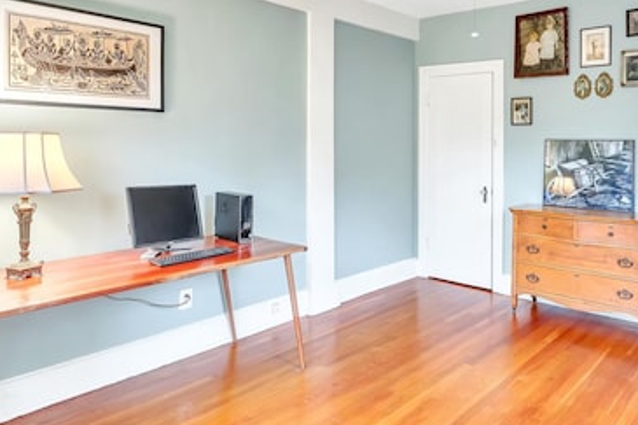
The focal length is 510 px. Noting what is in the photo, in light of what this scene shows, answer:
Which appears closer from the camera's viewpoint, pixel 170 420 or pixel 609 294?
pixel 170 420

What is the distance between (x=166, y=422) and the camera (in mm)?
2654

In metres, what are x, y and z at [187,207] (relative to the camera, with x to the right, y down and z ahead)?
(-0.73, -0.05, 3.06)

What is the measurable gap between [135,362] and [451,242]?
2.79 m

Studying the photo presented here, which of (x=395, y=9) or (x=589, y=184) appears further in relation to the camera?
(x=395, y=9)

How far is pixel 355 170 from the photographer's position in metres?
4.34

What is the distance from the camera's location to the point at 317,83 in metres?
3.83

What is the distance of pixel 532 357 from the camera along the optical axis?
310 centimetres

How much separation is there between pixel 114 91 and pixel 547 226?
118 inches

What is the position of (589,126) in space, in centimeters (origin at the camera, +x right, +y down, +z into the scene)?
(211, -66, 365)

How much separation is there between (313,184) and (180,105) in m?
1.18

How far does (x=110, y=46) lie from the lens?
2.86m

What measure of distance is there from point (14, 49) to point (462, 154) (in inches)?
134

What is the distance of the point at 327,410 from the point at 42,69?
7.21 feet

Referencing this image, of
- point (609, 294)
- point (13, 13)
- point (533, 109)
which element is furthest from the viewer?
point (533, 109)

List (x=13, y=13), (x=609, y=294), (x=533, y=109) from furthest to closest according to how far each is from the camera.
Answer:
(x=533, y=109)
(x=609, y=294)
(x=13, y=13)

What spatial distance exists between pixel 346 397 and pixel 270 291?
121 cm

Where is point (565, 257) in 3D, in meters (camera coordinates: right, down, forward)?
(1.78, 0.33, 3.52)

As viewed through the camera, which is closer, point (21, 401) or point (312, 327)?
point (21, 401)

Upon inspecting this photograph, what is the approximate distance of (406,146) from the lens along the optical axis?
477 centimetres

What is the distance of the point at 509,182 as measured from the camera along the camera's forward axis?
13.8ft

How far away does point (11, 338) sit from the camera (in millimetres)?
2727

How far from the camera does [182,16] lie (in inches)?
123
